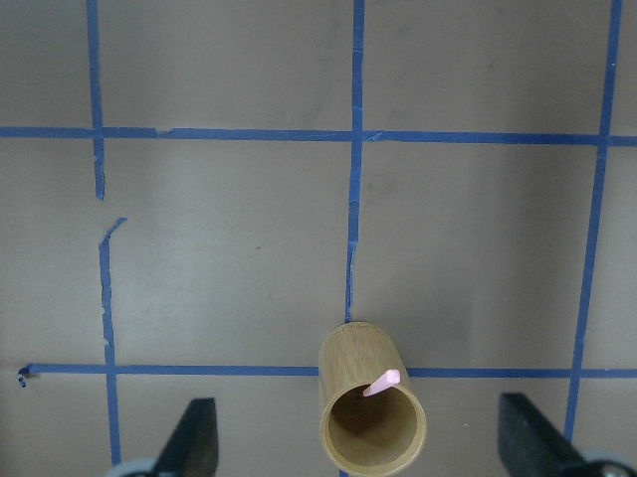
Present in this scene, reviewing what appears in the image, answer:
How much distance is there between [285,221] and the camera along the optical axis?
0.451 meters

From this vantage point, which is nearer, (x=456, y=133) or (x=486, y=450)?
(x=456, y=133)

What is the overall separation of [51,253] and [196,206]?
0.152 metres

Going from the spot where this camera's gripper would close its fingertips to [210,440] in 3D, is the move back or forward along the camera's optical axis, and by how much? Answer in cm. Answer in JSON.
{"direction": "back", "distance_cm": 2.4}

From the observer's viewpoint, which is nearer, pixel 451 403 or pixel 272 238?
pixel 272 238

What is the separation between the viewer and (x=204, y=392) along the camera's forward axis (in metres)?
0.479

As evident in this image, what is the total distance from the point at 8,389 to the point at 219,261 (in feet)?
0.860

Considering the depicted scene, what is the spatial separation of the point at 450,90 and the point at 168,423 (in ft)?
1.437

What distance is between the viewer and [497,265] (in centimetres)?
46.0

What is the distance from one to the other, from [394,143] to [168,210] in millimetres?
226

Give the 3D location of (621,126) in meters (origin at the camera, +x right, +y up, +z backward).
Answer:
(0.286, 0.106, -0.437)

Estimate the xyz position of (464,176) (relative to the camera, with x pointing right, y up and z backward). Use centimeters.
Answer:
(13.8, 6.0, -44.5)

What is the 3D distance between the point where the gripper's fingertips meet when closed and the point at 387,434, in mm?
259

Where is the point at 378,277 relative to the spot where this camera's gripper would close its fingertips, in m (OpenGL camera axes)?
(0.046, 0.019, -0.301)

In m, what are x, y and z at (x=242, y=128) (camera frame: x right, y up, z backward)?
(-0.074, 0.104, -0.436)

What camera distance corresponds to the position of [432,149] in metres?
0.440

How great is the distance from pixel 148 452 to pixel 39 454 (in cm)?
11.8

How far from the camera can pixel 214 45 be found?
42.3cm

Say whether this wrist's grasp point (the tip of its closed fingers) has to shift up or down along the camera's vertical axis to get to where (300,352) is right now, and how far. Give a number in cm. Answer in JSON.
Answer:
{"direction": "down", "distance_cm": 5.9}

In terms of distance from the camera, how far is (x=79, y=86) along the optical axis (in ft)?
1.405

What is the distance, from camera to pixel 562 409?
1.594 feet

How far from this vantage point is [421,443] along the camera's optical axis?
350 mm

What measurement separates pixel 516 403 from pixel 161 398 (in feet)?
1.401

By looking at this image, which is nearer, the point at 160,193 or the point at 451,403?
the point at 160,193

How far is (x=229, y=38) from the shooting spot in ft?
1.386
